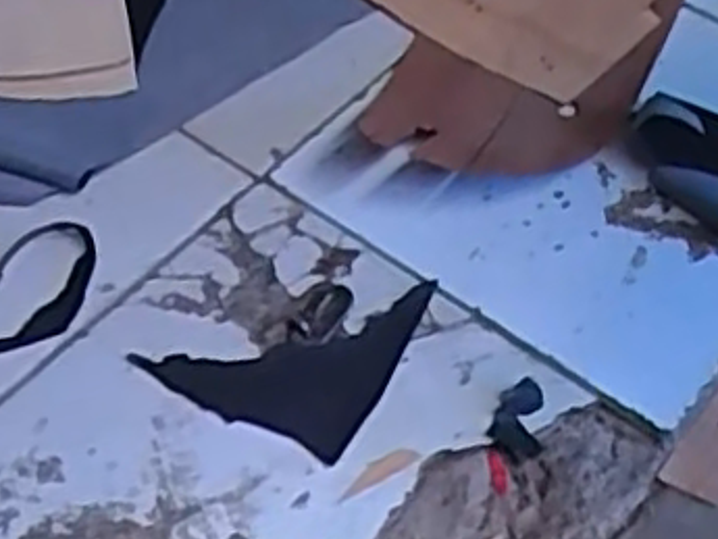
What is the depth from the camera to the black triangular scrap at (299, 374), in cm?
67.0
